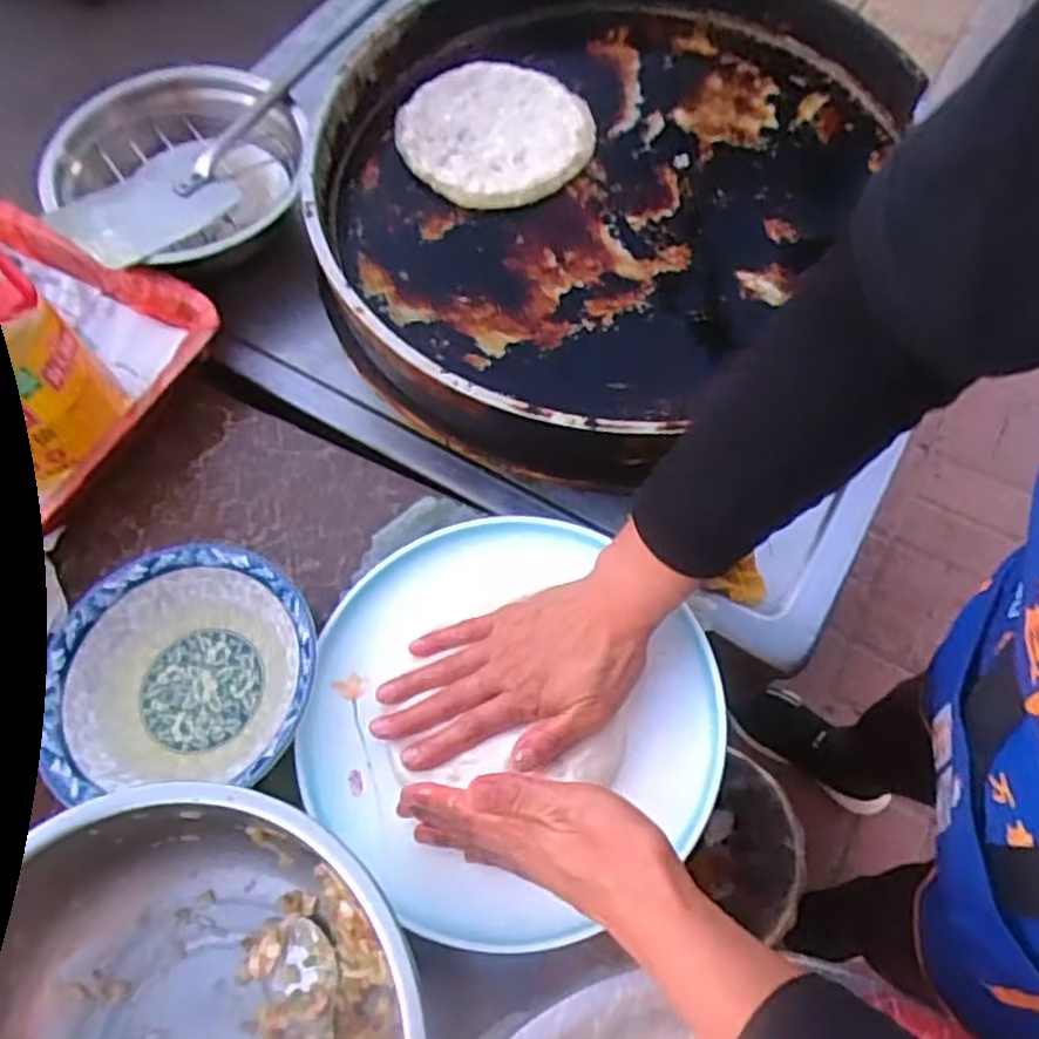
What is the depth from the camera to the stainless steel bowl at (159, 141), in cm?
68.7
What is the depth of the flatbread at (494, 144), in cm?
72.8
